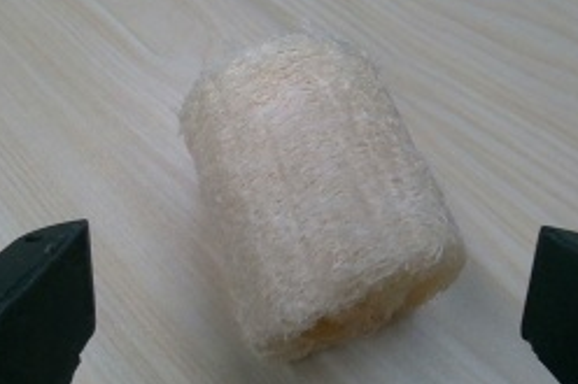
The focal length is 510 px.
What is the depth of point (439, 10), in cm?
23.6
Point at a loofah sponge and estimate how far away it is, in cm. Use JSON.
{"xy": [325, 208], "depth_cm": 11.2}
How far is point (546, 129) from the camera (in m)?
0.203
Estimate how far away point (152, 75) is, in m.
0.209
